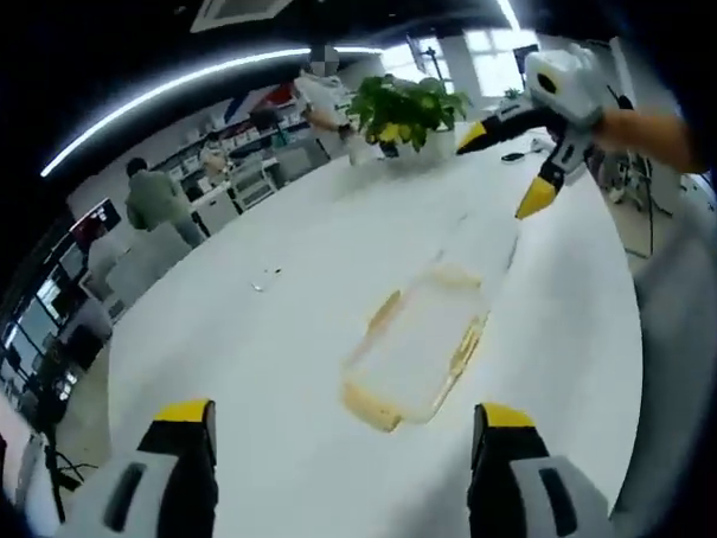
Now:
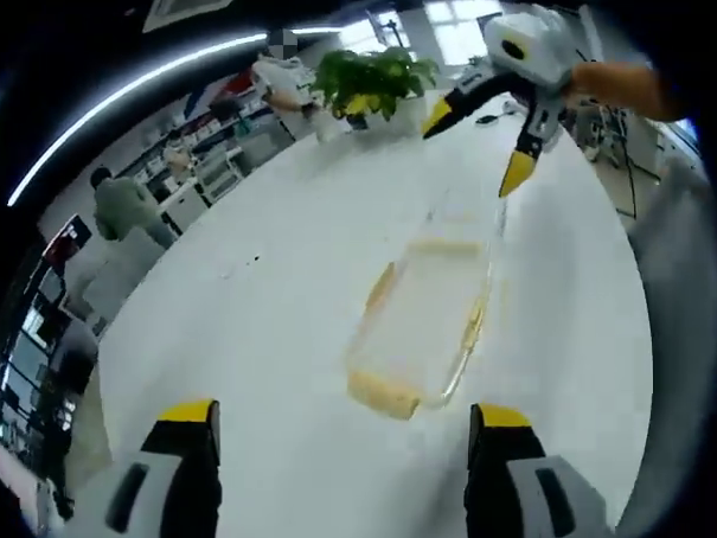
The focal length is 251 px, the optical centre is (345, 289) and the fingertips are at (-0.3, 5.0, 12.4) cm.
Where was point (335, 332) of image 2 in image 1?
[338, 348]
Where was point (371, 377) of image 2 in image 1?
[361, 392]
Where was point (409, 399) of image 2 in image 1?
[392, 416]
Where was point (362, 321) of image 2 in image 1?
[363, 341]
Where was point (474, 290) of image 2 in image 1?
[468, 324]
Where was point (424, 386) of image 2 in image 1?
[410, 405]
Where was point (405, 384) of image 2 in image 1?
[391, 401]
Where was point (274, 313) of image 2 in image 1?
[286, 323]
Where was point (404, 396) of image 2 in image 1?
[388, 411]
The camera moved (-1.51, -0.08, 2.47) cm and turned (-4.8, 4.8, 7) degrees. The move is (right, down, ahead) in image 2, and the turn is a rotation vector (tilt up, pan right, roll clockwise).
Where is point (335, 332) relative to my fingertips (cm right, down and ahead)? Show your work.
Same point in image 1: (338, 348)
Lens distortion: small
With the camera's turn undone = (338, 348) rotated by (4.8, -4.8, -7) degrees = (323, 328)
Parallax in x = 323 - 335 = -12 px
Pixels from centre = 323 - 345 = -22 px
Depth = (focal length × move right - pixels from centre × move ahead) / parallax = (251 × (-1.51) - (-22) × 2.47) / (-12) = (-379.01 - (-54.34)) / (-12) = -324.67 / (-12) = 27.1 cm
Right of the camera = (x - centre x) × depth / focal length = (335 - 345) × 27.1 / 251 = -1.1 cm
Down from the camera = (y - centre y) × depth / focal length = (332 - 289) × 27.1 / 251 = 4.6 cm
Offset = (right, down, depth) - fingertips = (-1.1, 4.6, 27.1) - (-0.3, 5.0, 12.4) = (-0.8, -0.4, 14.7) cm
Between the fingers? no
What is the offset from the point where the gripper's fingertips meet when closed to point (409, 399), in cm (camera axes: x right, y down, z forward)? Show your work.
Same point in image 1: (392, 416)
Lens distortion: large, but it has little effect on this depth
With the camera's turn undone = (392, 416) rotated by (4.8, -4.8, -7) degrees = (382, 384)
Parallax in x = 382 - 409 = -27 px
Pixels from centre = 382 - 345 = 37 px
Depth = (focal length × move right - pixels from centre × move ahead) / parallax = (251 × (-1.51) - 37 × 2.47) / (-27) = (-379.01 - 91.39) / (-27) = -470.4 / (-27) = 17.4 cm
Right of the camera ≈ 4.9 cm
Down from the camera ≈ 8.5 cm
Offset = (right, down, depth) - fingertips = (4.9, 8.5, 17.4) - (-0.3, 5.0, 12.4) = (5.2, 3.5, 5.0) cm
Between the fingers? no
